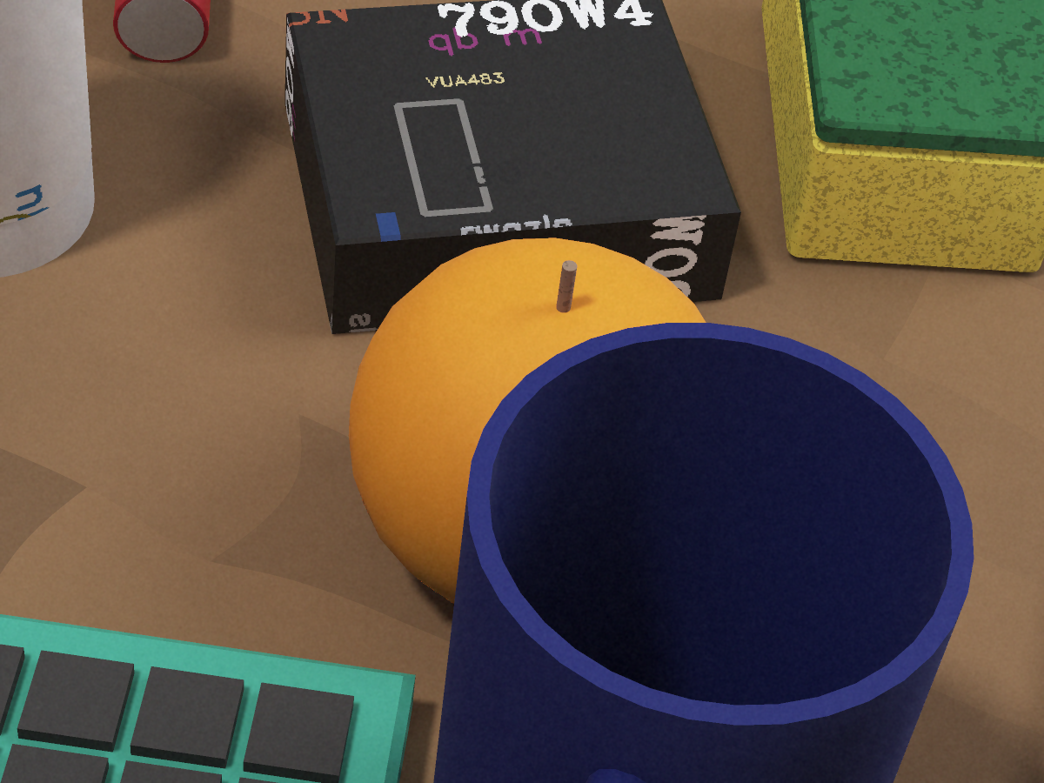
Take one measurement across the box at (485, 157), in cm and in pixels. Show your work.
True size: about 8.7 cm
Edge pixels: (300, 174), (713, 137)
Size in pixels = sqrt((713 - 300)^2 + (174 - 137)^2) = 415 px
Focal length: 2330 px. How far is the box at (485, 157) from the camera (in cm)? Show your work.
Depth = focal length * true size / size in pixels = 2330 * 8.7 / 415 = 48.8 cm
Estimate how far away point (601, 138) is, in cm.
48.0
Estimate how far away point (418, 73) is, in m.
0.488
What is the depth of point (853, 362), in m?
0.482
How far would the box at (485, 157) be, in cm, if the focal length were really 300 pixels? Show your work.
Depth = focal length * true size / size in pixels = 300 * 8.7 / 415 = 6.3 cm
